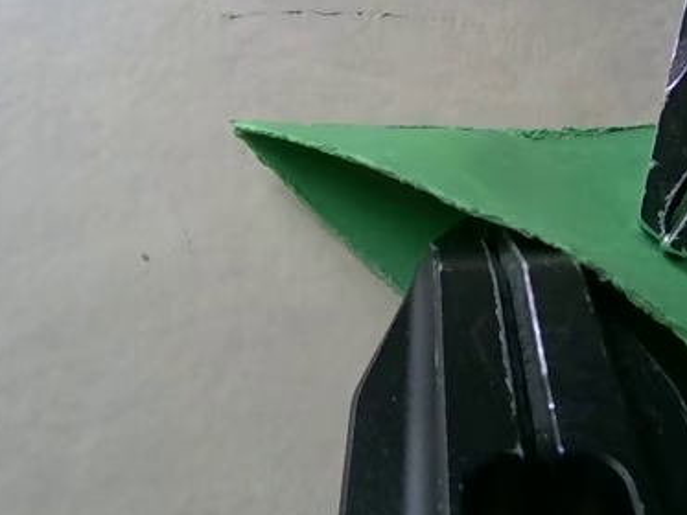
Question: Kindly provide the distance between the surface at [150, 232] and the surface at [214, 458]. I need it in metres.
Answer: ~0.034 m

Question: how far between the surface at [625, 140] and the surface at [255, 488]
I need it in metres.
Answer: I get 0.073 m.

Question: Quick one: the surface at [164, 72] or the surface at [214, 458], which is farther out from the camera?
Answer: The farther one is the surface at [164, 72].

Question: How far is the surface at [625, 140] from me, looking through this camera in metres?
Answer: Approximately 0.109 m.

Question: What is the distance between the camera and the surface at [255, 488] in metres?
Answer: About 0.094 m.

Question: Between the surface at [258, 510] and the surface at [24, 354], how far is it in metres?
Answer: 0.039 m

Question: So how far away from us is the surface at [24, 354] in this picture in metres?
Answer: I'd estimate 0.104 m.

